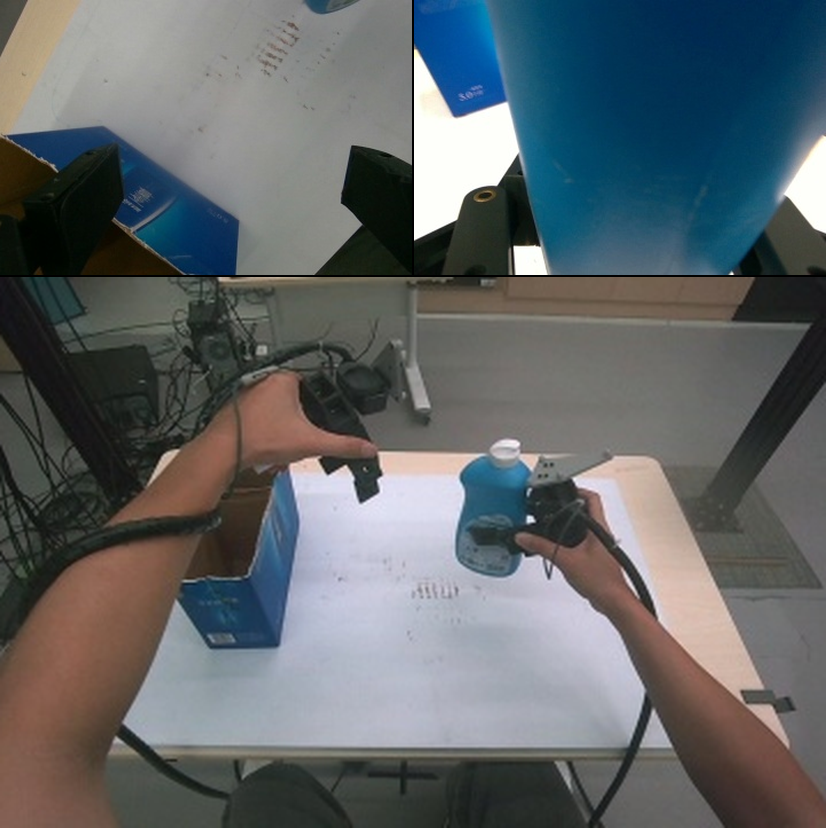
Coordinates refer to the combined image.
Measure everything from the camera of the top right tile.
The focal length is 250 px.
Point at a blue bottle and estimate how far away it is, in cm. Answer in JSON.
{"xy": [652, 125], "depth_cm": 4.0}
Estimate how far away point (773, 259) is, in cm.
5.8
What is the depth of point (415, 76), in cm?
44.7
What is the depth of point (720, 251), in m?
0.062
